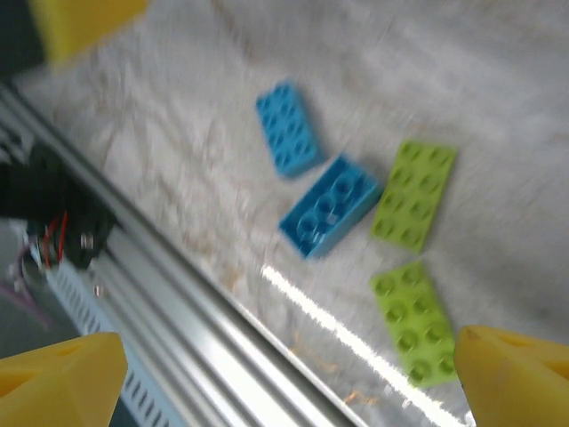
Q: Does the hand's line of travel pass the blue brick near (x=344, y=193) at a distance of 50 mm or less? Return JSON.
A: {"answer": true}
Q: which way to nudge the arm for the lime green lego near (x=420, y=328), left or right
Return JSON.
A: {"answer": "right"}
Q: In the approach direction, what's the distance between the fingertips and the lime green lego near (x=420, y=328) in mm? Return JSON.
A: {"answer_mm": 75}
